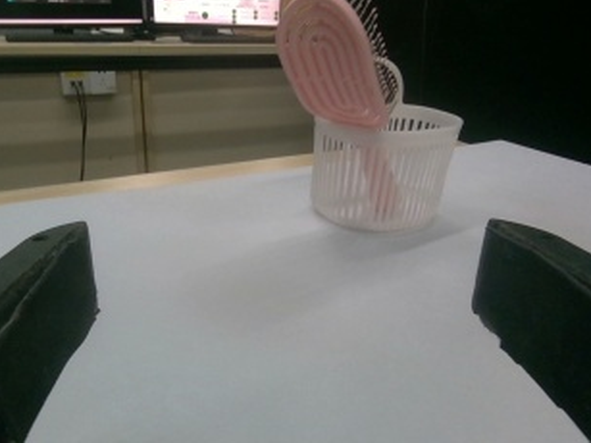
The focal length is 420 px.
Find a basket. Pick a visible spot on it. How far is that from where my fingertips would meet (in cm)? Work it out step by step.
Where the fingertips would meet: pixel (281, 236), depth ~ 11.2 cm
Basket: pixel (380, 168), depth ~ 33.9 cm
Ahead = object depth - fingertip depth = 33.9 - 11.2 = 22.7 cm
Right of the fingertips ~ 10.3 cm
Down from the fingertips ~ -4.2 cm
Straight-line distance = sqrt(ahead**2 + right**2 + down**2) = sqrt(22.7**2 + 10.3**2 + (-4.2)**2) = 25.3 cm
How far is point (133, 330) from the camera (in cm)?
25.1
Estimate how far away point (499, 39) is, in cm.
124.5
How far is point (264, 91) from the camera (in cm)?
163.1
